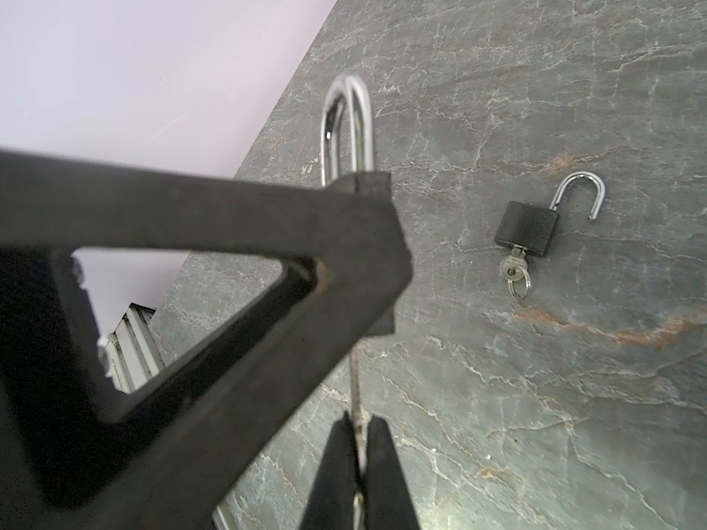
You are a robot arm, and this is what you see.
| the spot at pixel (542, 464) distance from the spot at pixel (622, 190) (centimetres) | 15 |
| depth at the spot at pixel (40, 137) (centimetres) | 45 |
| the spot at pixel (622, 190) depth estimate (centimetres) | 23 |
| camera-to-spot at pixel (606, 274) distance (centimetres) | 22 |
